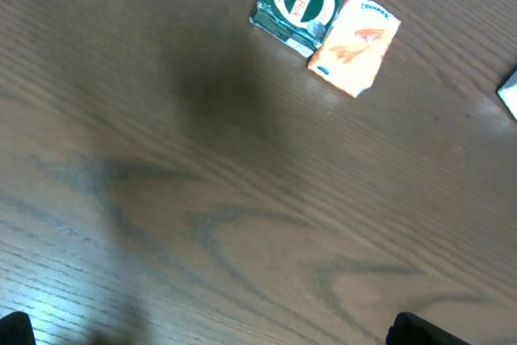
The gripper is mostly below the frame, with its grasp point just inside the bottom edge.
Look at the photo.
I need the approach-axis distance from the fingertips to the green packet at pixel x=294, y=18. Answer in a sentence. Moving straight along its axis, the tool tip reaches the level of the green packet at pixel x=294, y=18 after 256mm.
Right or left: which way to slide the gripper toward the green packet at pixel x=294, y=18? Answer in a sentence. The green packet at pixel x=294, y=18 is positioned to the gripper's right.
